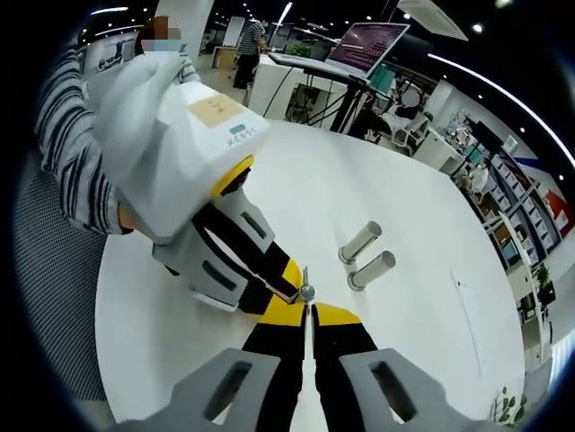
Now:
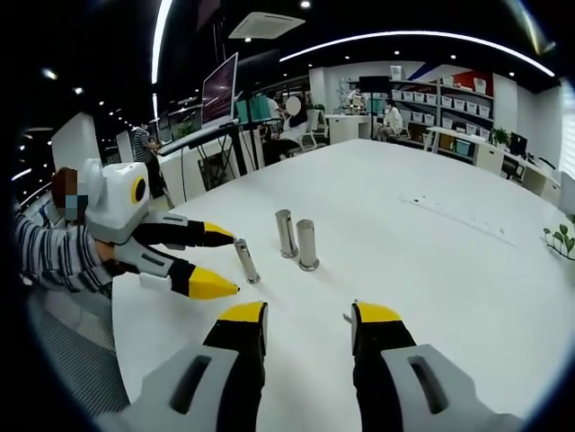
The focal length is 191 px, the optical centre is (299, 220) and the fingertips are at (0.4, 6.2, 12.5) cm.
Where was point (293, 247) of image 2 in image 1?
[354, 257]
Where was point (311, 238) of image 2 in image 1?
[380, 272]
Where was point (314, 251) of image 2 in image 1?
[370, 280]
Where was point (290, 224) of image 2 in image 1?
[372, 242]
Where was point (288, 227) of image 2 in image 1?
[368, 242]
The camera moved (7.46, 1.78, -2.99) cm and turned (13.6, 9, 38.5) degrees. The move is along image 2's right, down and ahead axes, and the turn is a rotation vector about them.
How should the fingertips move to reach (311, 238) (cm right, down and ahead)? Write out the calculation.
Match in image 1: (380, 272)
Lens distortion: too large to triangulate
Depth ≈ 21.4 cm
Right of the camera = (x − centre x) × depth / focal length = (311 − 299) × 21.4 / 191 = 1.3 cm
Down from the camera = (y − centre y) × depth / focal length = (238 − 220) × 21.4 / 191 = 2.0 cm
Offset = (right, down, depth) − fingertips = (1.3, 2.0, 21.4) − (0.4, 6.2, 12.5) = (0.9, -4.2, 8.9) cm
Between the fingers? no
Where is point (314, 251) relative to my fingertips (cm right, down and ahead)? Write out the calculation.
Match in image 1: (370, 280)
Lens distortion: too large to triangulate
Depth ≈ 22.7 cm
Right of the camera = (x − centre x) × depth / focal length = (314 − 299) × 22.7 / 191 = 1.8 cm
Down from the camera = (y − centre y) × depth / focal length = (251 − 220) × 22.7 / 191 = 3.7 cm
Offset = (right, down, depth) − fingertips = (1.8, 3.7, 22.7) − (0.4, 6.2, 12.5) = (1.4, -2.5, 10.2) cm
Between the fingers? no
